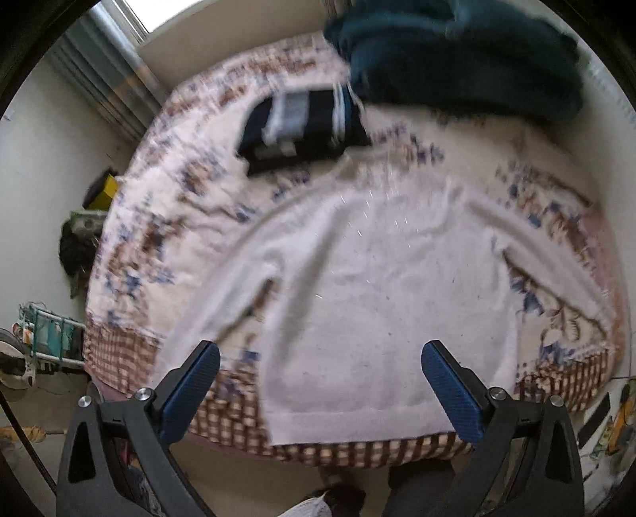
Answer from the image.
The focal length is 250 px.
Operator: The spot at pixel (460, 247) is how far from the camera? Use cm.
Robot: 37.2
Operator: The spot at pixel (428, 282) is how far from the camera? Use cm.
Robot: 36.7
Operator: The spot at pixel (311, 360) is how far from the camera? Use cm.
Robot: 36.4
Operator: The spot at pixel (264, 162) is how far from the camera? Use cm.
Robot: 50.7
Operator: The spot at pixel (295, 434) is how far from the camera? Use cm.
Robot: 32.6
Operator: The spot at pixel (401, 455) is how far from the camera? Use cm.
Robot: 29.3
